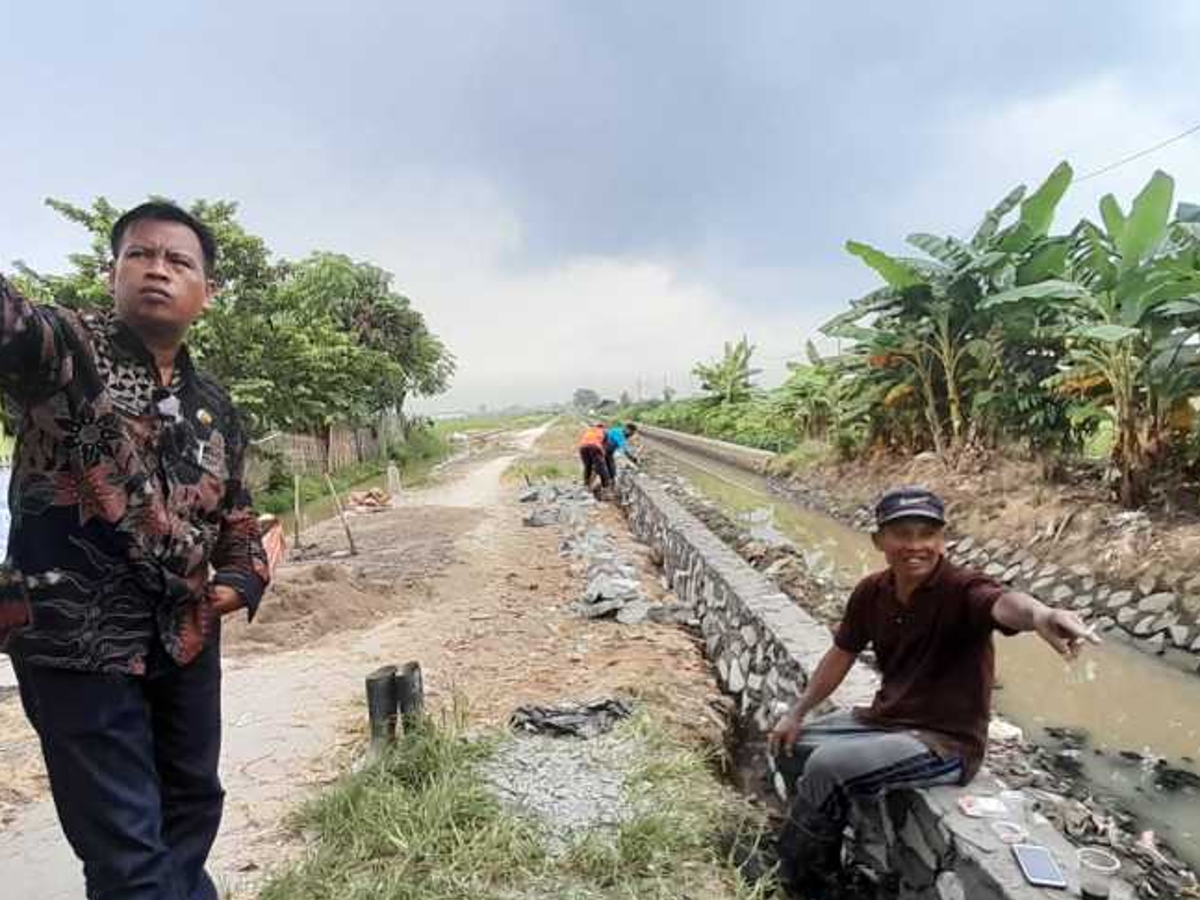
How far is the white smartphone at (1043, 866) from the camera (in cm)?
190.0
